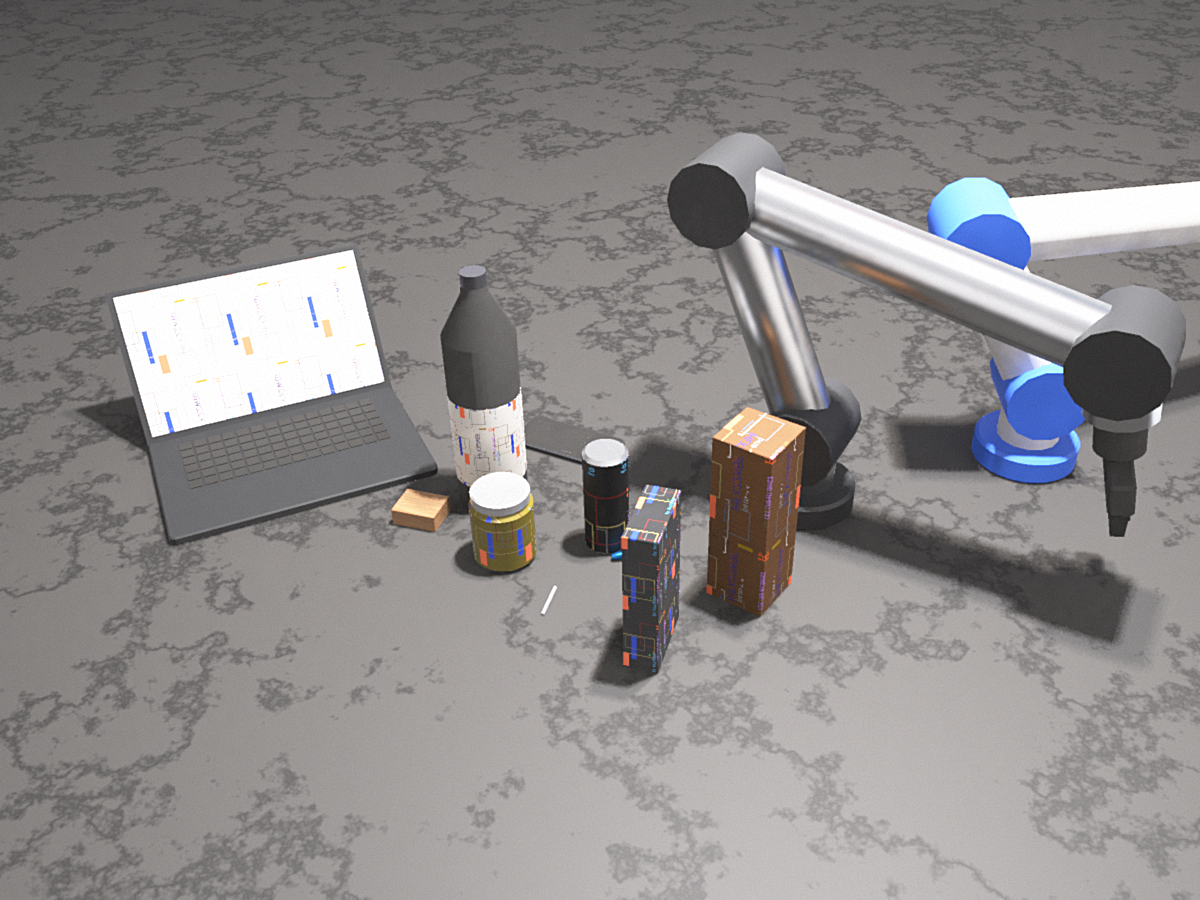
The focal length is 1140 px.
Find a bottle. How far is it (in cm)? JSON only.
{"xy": [482, 385], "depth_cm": 130.8}
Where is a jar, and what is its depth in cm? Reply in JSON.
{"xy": [502, 522], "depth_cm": 127.9}
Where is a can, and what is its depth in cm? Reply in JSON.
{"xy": [605, 494], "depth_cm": 129.4}
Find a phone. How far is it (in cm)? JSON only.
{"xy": [560, 438], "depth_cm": 153.7}
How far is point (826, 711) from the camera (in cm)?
114.0
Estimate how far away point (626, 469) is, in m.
1.292
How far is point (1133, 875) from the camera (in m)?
0.980
